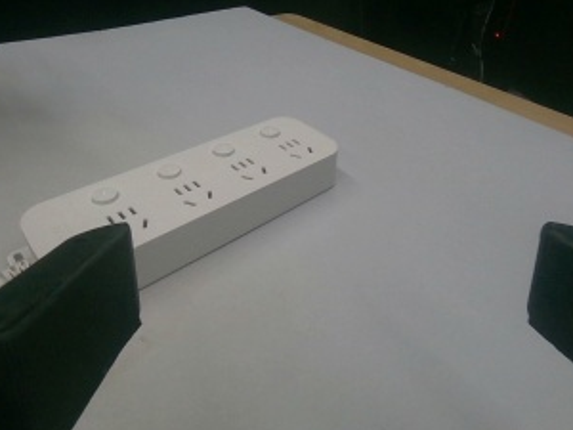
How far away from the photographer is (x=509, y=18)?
182.5 centimetres

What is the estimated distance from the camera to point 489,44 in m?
1.917

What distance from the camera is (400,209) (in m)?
0.304

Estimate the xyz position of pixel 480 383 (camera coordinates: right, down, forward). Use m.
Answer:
(0.094, 0.082, 0.201)

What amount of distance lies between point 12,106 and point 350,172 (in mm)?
325

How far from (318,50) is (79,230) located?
446 mm

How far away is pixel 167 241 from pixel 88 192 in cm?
6.3

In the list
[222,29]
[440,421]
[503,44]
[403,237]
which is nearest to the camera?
[440,421]

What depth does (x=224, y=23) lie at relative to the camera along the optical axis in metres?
0.646

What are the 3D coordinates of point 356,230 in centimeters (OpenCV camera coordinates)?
(4.7, 1.0, 28.3)

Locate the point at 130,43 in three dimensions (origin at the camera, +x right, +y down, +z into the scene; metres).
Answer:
(-0.209, -0.231, 0.551)

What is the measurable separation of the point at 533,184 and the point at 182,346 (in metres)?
0.303

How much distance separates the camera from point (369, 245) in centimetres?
27.2

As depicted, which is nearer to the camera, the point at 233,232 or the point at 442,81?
the point at 233,232

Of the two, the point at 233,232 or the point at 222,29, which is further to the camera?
the point at 222,29

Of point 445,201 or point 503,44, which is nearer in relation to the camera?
point 445,201

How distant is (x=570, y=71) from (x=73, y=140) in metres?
1.941

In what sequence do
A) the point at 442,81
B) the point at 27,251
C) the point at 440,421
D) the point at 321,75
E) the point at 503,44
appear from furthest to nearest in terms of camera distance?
the point at 503,44, the point at 442,81, the point at 321,75, the point at 27,251, the point at 440,421

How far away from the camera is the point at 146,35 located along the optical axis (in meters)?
0.579

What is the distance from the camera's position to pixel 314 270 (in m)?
0.252

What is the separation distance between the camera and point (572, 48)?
1.633m

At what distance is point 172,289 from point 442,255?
0.169 meters

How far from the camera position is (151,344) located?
0.678 ft
